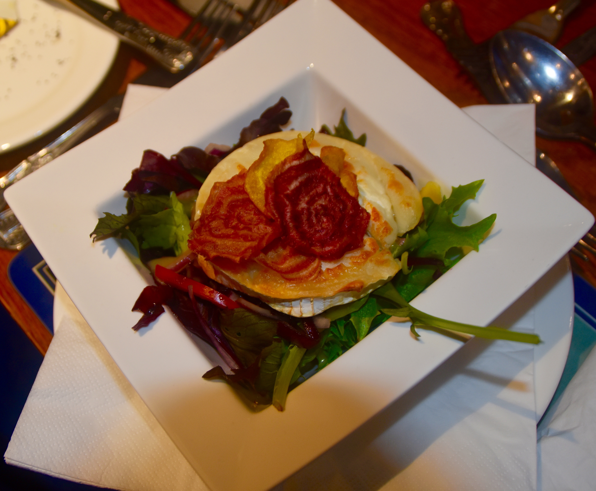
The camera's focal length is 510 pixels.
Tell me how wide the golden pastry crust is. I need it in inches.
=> 4.1
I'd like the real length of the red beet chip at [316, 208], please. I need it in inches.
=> 1.9
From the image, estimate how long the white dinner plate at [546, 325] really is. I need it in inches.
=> 10.5
